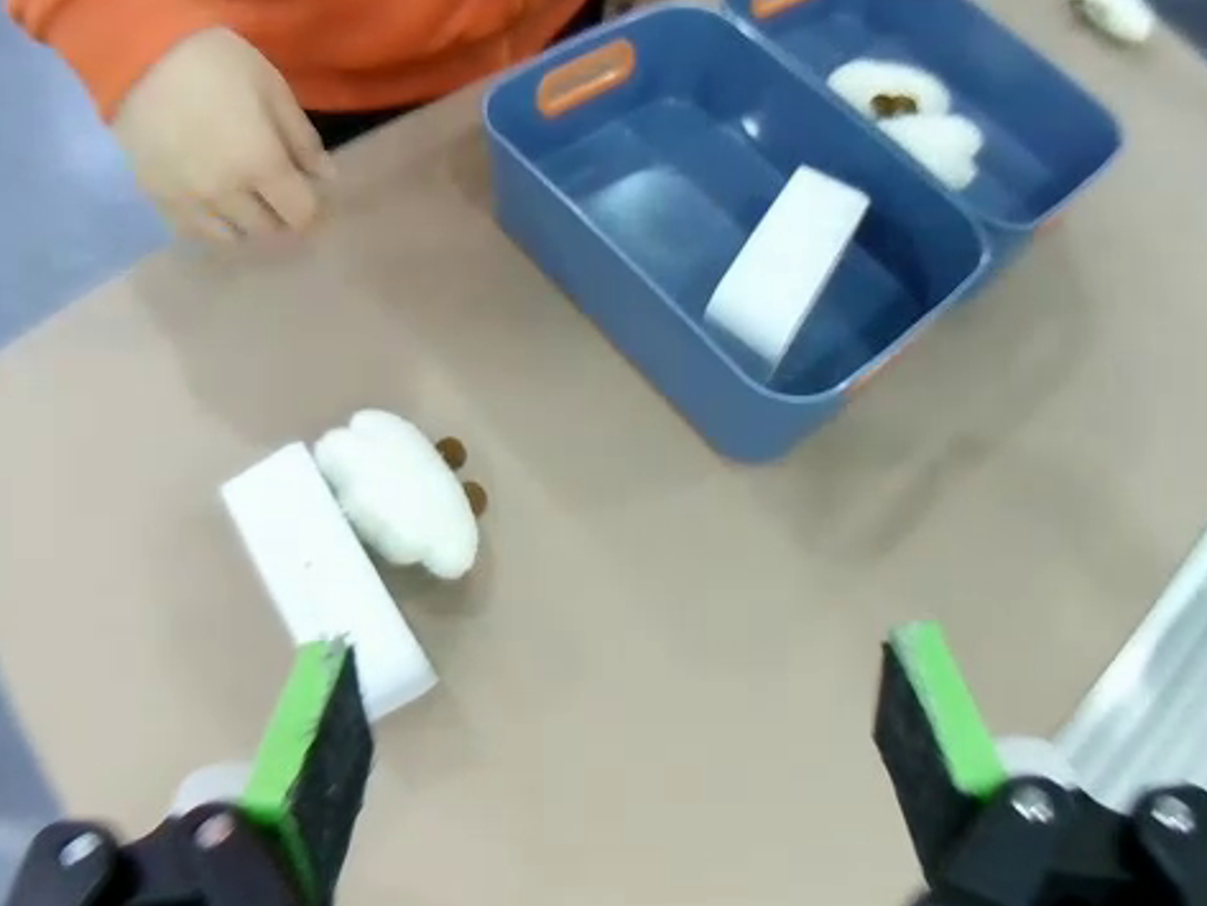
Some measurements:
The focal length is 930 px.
1. To retreat from the plush toy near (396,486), should a gripper at the image's centre head right or left in the picture?
[A] right [B] left
A
2. Does the plush toy come after or before the image centre in a left-to-right scan?
[A] before [B] after
A
